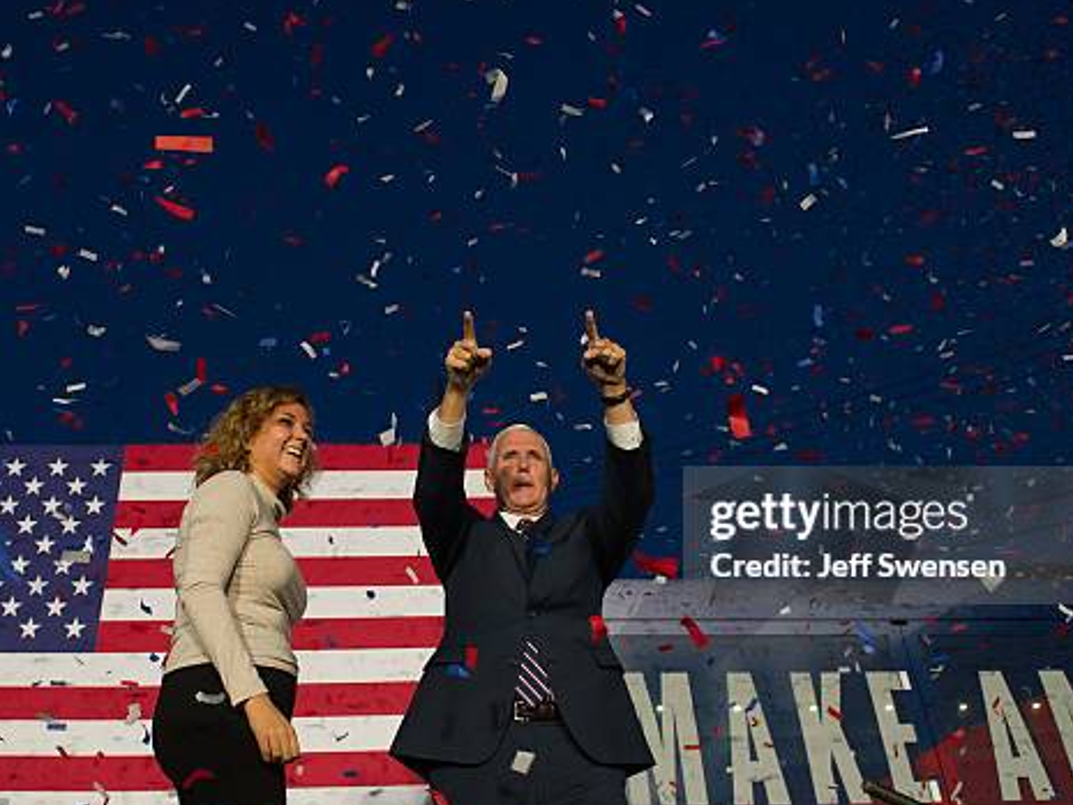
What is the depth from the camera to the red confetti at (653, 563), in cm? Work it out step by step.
Opposite edges: (632, 561), (679, 569)
Physical size across the view ≈ 16.9 cm
Size in the image = √((679 − 632)² + (569 − 561)²) = 48 px
Focal length ≈ 1520 px
Depth = focal length × physical size / size in the image = 1520 × 16.9 / 48 = 535.2 cm
